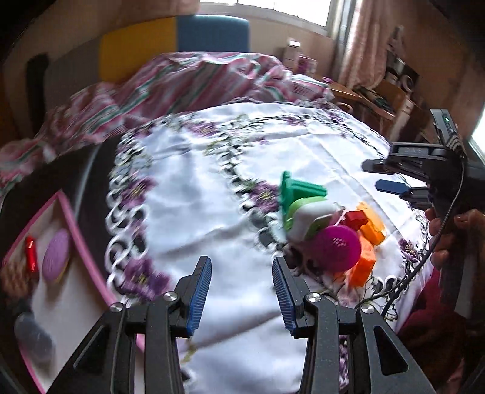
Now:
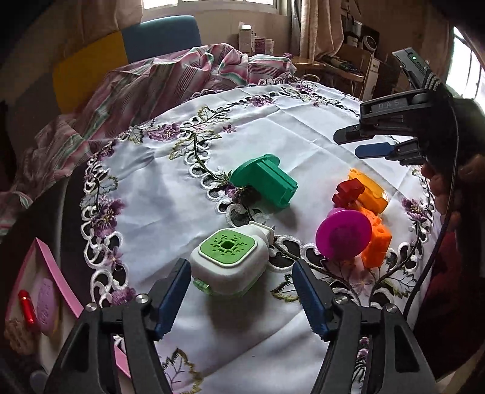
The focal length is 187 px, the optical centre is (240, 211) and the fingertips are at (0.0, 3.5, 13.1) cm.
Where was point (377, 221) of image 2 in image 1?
[371, 249]
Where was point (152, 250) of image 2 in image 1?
[175, 230]
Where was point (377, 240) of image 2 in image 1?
[362, 261]
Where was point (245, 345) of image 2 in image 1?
[239, 328]
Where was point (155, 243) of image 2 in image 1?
[179, 225]
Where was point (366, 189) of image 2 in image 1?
[369, 222]
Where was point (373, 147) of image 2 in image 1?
[391, 184]
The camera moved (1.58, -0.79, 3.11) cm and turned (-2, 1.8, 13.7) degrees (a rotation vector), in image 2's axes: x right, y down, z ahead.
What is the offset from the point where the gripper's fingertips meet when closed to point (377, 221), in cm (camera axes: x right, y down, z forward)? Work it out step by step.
Match in image 1: (371, 249)
Lens distortion: too large to triangulate
Depth by eye ≈ 15.5 cm
Right of the camera ≈ 14.2 cm
Down from the camera ≈ 1.0 cm
From the fingertips = (right, down, depth) − fingertips = (14.2, 1.0, 15.5) − (0.0, 3.5, 13.1) = (14.2, -2.5, 2.4) cm
Would closing now pinch that exact spot? no
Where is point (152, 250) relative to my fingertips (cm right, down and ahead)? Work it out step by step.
Match in image 1: (175, 230)
Lens distortion: too large to triangulate
Depth by eye ≈ 17.7 cm
Right of the camera ≈ -9.3 cm
Down from the camera ≈ 4.1 cm
From the fingertips = (right, down, depth) − fingertips = (-9.3, 4.1, 17.7) − (0.0, 3.5, 13.1) = (-9.3, 0.6, 4.6) cm
Would closing now pinch that exact spot? no
